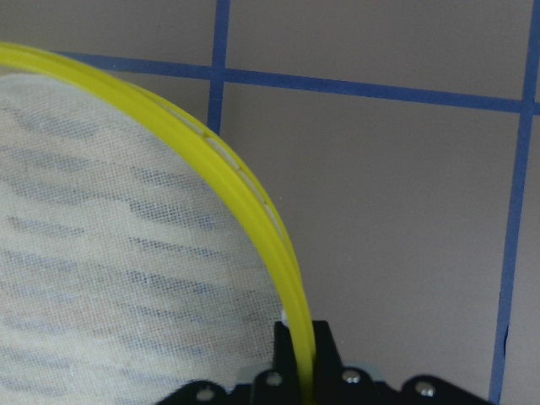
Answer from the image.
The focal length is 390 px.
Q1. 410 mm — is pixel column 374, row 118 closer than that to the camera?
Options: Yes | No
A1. Yes

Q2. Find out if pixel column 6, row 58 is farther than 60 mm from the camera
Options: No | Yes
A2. Yes

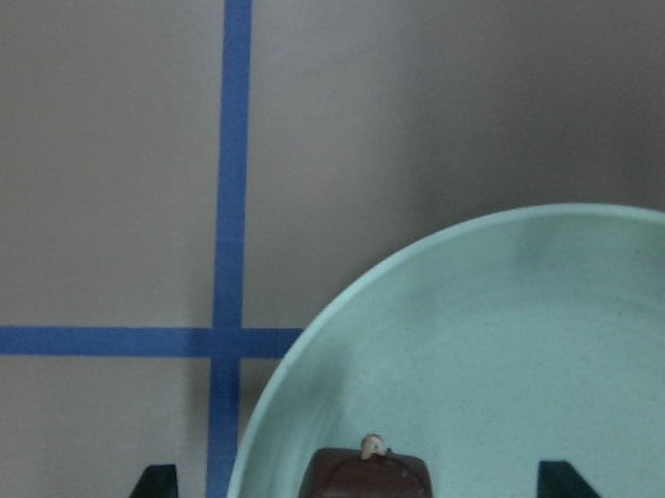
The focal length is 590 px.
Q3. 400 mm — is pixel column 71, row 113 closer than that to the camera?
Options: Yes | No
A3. Yes

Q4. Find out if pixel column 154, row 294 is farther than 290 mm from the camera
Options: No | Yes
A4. No

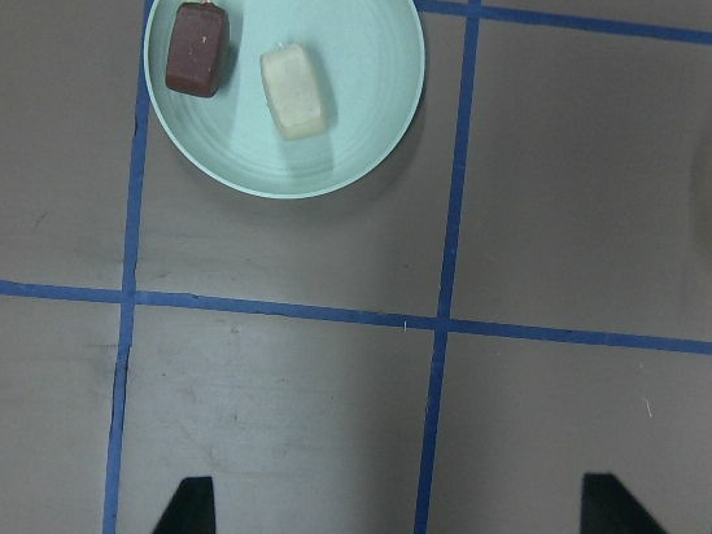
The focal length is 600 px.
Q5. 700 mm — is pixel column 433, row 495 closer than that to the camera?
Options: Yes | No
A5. Yes

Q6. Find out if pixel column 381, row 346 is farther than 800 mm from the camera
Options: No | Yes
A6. No

